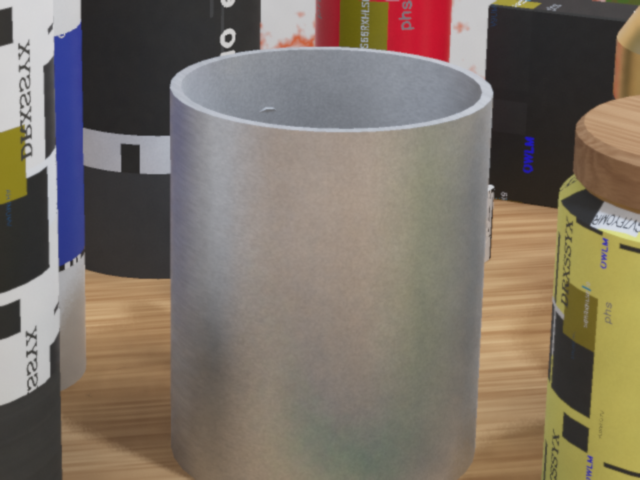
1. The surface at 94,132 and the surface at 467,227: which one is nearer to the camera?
the surface at 467,227
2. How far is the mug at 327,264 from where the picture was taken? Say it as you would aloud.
fifty-seven centimetres
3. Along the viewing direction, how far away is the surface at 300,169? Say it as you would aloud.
fifty-six centimetres
